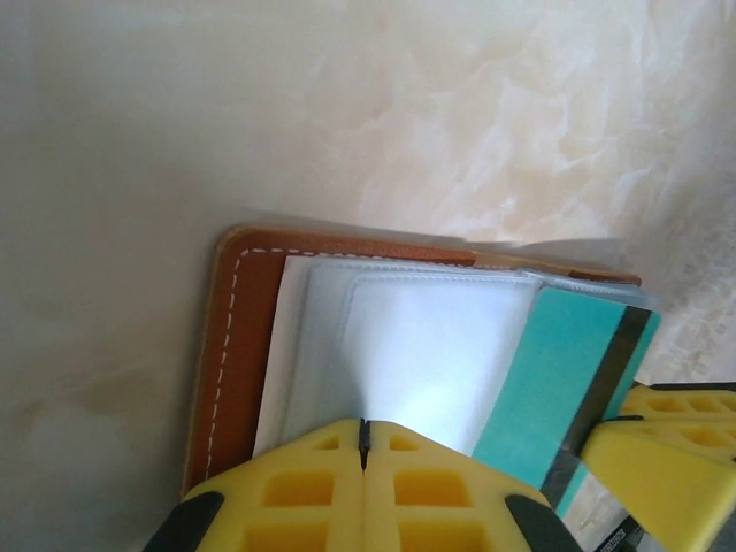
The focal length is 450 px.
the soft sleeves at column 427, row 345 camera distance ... 0.095 meters
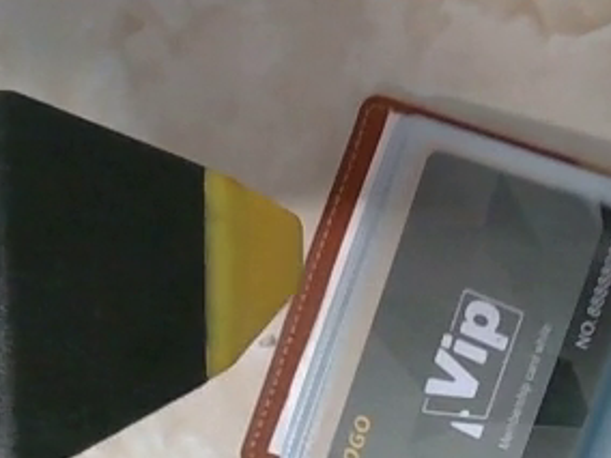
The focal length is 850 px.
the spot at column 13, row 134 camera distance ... 0.126 meters
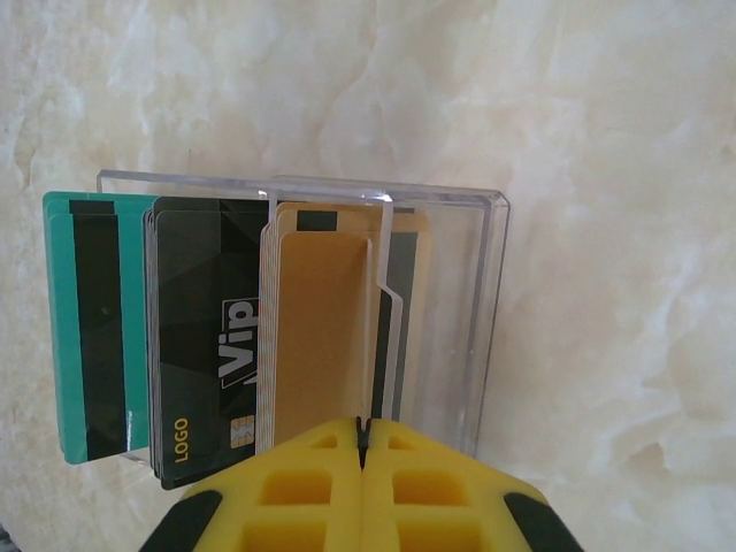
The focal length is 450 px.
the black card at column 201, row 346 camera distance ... 0.140 meters
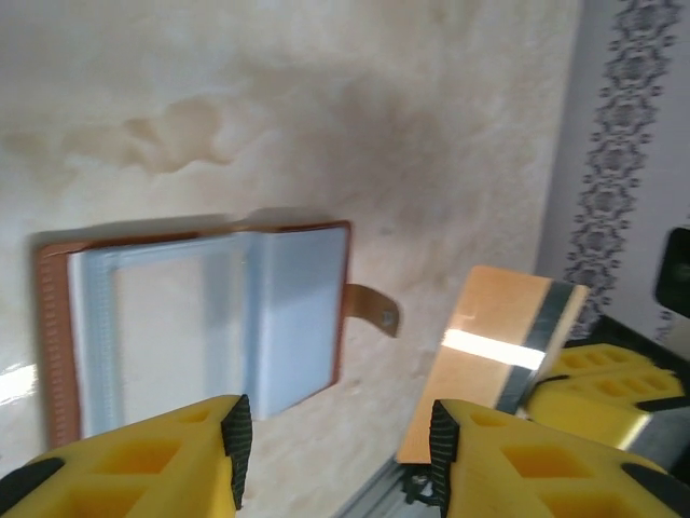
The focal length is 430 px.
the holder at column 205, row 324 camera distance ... 0.176 meters
